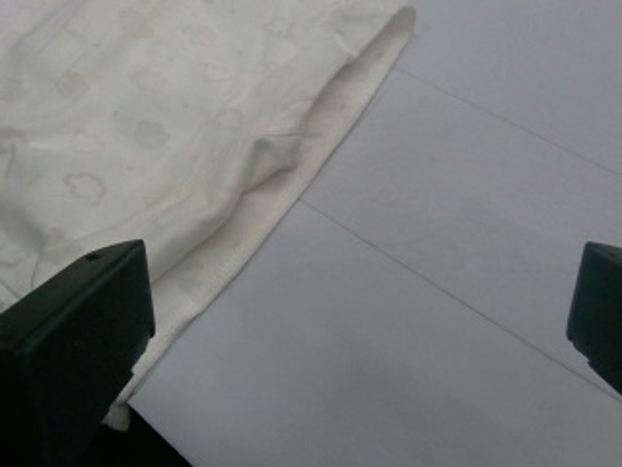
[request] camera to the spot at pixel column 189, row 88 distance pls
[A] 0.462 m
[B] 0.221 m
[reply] B
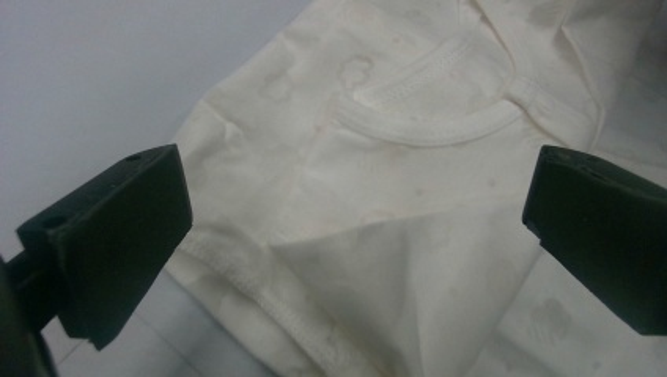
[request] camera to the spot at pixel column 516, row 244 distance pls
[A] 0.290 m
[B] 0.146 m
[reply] B
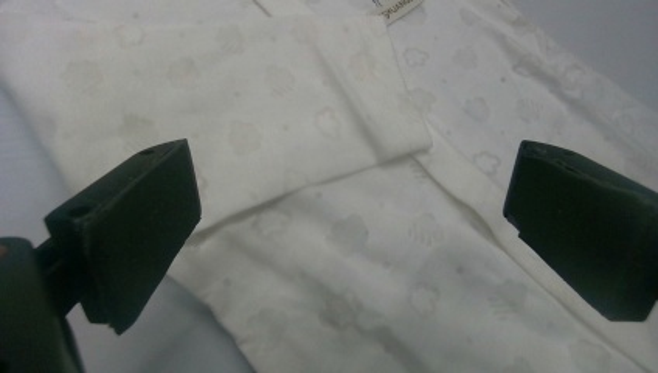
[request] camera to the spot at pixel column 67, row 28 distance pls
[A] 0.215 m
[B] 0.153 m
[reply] B
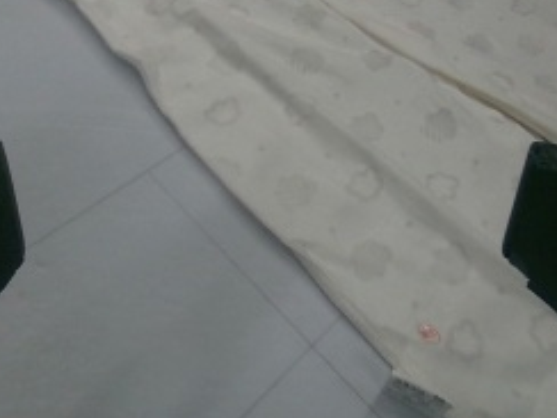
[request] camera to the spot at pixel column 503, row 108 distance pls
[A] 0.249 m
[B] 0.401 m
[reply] A
